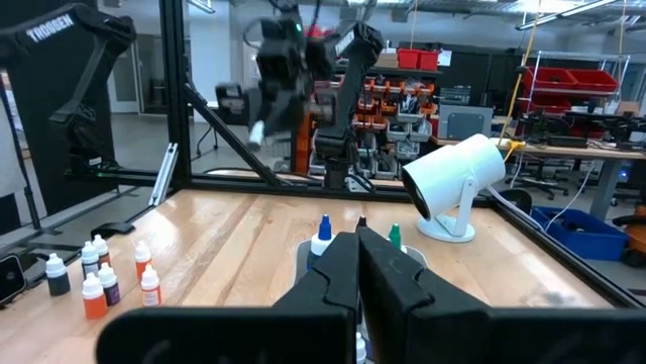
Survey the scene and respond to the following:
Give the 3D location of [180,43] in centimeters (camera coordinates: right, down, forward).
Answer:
(-30.4, -29.5, 68.7)

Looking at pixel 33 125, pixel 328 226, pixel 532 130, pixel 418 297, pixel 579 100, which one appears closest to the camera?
pixel 418 297

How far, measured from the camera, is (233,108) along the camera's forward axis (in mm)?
493

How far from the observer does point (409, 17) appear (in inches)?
168.11

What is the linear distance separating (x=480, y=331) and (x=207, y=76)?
5.096m

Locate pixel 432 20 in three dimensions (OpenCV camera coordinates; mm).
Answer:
(1414, -2127, 4254)

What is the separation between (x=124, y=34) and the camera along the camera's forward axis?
0.755 metres

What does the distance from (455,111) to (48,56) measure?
2.856 metres

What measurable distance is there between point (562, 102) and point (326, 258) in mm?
4330

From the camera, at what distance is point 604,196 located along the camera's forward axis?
2515 mm

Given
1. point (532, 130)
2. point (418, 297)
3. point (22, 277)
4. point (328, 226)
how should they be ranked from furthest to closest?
point (532, 130) → point (22, 277) → point (328, 226) → point (418, 297)

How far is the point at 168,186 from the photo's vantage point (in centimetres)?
70.9

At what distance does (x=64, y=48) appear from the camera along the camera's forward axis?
2.400 metres

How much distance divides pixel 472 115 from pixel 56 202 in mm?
3088

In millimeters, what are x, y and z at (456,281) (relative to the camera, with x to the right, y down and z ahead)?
(184, 136, 454)

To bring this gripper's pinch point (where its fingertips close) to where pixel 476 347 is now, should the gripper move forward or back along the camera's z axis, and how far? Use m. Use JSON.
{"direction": "back", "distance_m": 0.071}

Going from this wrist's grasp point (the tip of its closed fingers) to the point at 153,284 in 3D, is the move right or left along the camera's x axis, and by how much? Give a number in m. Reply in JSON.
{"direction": "left", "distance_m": 0.202}

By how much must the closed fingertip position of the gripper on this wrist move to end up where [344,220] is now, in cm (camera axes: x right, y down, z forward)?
(2.9, 5.4, 53.3)

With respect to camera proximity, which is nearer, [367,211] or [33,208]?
[367,211]

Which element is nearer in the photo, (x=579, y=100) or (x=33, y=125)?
(x=33, y=125)

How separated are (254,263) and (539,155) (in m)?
2.384

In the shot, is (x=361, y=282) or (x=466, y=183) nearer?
(x=361, y=282)

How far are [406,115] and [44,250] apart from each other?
2.468 meters

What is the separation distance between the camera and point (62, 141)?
28.97 inches

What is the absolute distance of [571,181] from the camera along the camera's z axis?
137.99 inches

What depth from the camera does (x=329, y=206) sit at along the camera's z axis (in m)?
0.711

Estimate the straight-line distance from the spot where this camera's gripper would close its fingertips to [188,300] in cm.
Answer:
34.8
